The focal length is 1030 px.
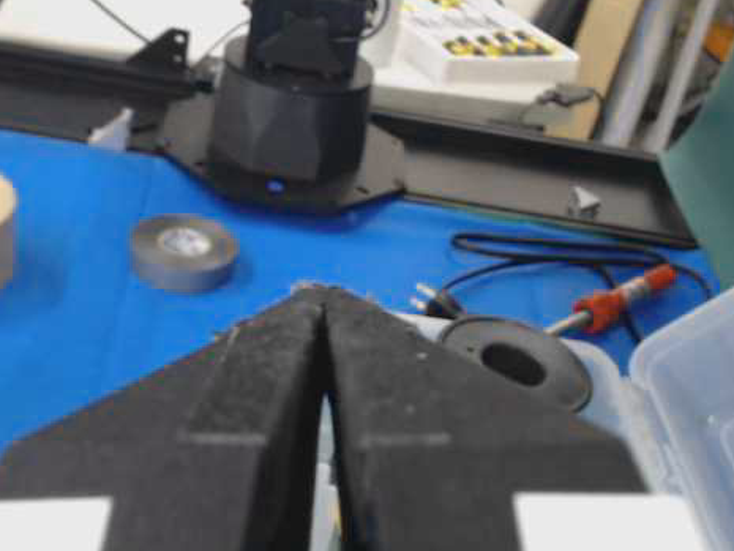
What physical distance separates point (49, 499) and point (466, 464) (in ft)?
0.11

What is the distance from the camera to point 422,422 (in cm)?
9.7

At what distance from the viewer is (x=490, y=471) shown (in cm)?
8.4

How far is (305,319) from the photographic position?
0.434 ft

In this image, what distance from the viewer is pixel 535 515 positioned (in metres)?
0.08

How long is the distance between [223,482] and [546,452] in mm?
27

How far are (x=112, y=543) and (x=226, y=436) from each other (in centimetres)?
1.7

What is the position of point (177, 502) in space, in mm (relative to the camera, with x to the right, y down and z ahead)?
(-15, 18, 80)

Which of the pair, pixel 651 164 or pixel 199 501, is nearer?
pixel 199 501

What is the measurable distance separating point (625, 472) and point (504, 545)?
0.01 m

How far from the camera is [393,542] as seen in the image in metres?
0.08

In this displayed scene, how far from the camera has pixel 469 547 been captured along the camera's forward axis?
0.08 meters

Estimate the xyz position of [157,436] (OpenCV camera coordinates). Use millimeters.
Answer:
(-19, 14, 91)

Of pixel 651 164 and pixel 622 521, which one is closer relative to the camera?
pixel 622 521

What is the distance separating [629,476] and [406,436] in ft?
0.06

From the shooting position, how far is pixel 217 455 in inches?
3.46

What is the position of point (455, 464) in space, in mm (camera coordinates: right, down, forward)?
(7, 16, 85)

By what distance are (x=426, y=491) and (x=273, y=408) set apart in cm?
2.4

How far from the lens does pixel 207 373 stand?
109mm

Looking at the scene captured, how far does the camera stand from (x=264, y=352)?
11.6cm
